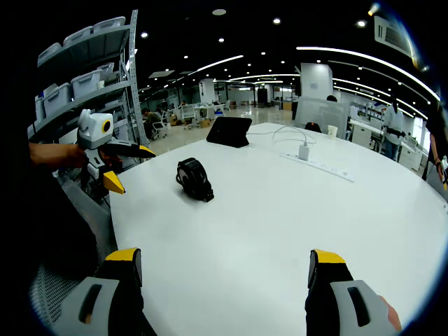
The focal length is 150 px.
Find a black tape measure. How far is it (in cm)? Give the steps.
Pixel: (192, 175)
Edges: (184, 160), (200, 199)
Apparent size = sqrt((200 - 184)^2 + (199 - 160)^2) = 42 px
Actual size ≈ 9.8 cm
Distance = focal length * actual size / apparent size = 150 * 9.8 / 42 = 35.0 cm
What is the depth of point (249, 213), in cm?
29.2
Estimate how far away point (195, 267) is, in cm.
19.6
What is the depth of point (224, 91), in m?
4.959
